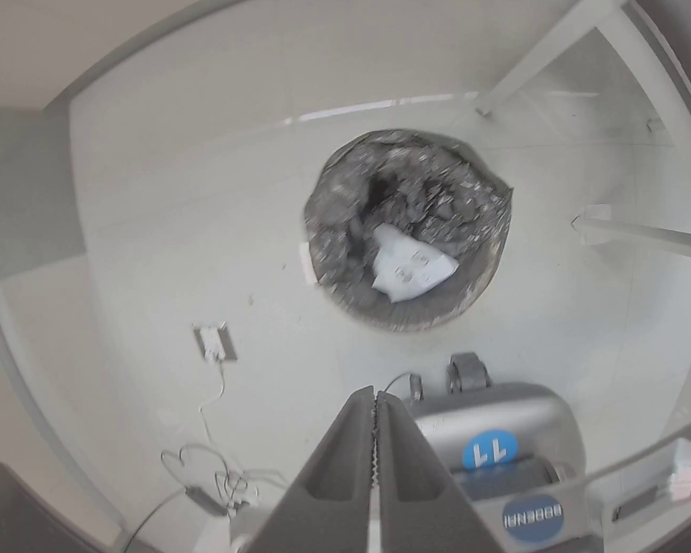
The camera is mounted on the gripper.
How far is the spot at pixel [493, 318] from me, looking through this camera?
a: 12 cm
b: 35 cm
c: 58 cm
d: 21 cm
c

what is distance of the spot at pixel [542, 302] to the camera
a: 241 cm
b: 115 cm
c: 55 cm
c

Could you check which is nearer to the camera, the spot at pixel [440, 158] or the spot at pixel [450, 206]?
a: the spot at pixel [440, 158]
b: the spot at pixel [450, 206]
a

From where this photo was taken, how far away is the spot at pixel [312, 64]?
a: 88 cm
b: 26 cm
c: 14 cm
d: 47 cm
d

I need to know if the spot at pixel [239, 256] is closer than 100 cm to the camera.
a: Yes
b: No
a

